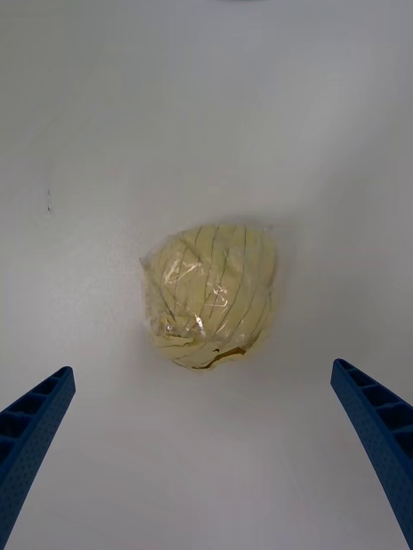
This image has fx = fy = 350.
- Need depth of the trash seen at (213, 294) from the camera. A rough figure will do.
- 0.14 meters
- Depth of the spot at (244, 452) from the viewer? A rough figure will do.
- 0.20 meters
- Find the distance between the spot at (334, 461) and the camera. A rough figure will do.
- 0.21 meters
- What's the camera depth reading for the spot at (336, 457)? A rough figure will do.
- 0.20 meters
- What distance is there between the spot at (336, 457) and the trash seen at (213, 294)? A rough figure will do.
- 0.14 meters
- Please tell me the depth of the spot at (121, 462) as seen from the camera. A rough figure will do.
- 0.20 meters
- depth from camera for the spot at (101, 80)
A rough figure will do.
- 0.19 meters
